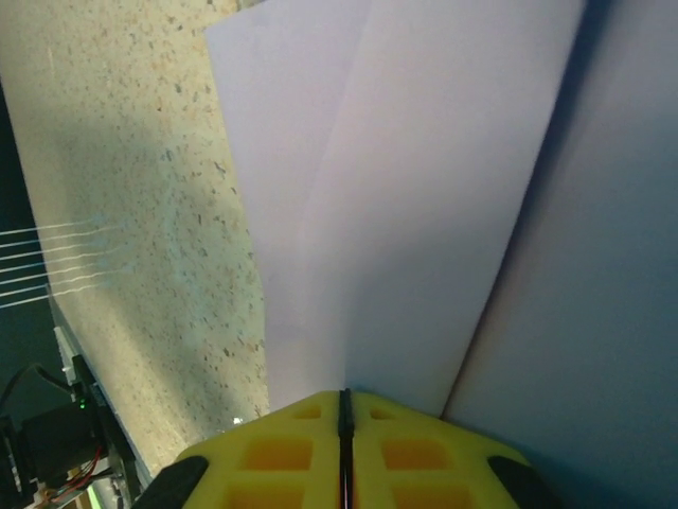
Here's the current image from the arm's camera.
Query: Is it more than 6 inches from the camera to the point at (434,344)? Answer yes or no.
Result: no
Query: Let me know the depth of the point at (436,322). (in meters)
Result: about 0.072 meters
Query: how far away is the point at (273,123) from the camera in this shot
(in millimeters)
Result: about 95 millimeters
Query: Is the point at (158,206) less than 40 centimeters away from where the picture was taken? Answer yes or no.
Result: yes
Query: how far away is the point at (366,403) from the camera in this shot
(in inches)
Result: about 3.2 inches
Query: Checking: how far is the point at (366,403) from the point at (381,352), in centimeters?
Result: about 1.0 centimeters
